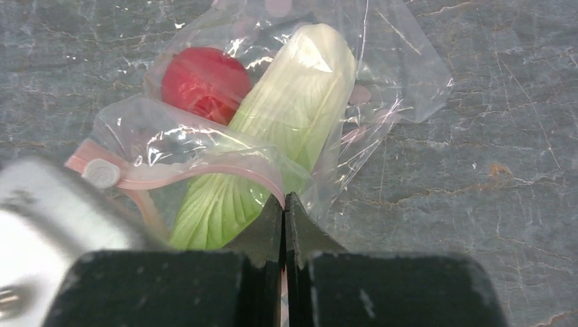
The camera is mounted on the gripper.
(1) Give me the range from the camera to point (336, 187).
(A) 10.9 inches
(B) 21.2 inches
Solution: (A)
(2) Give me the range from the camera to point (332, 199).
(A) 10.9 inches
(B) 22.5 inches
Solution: (A)
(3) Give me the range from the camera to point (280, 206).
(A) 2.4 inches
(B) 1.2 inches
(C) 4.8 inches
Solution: (C)
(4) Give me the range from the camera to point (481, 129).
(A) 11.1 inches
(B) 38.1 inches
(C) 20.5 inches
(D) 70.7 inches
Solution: (A)
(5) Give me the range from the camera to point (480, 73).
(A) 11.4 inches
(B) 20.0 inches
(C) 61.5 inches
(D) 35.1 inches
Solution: (A)
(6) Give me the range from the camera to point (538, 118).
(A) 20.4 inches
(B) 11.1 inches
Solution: (B)
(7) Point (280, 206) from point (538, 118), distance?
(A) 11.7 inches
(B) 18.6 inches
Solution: (A)
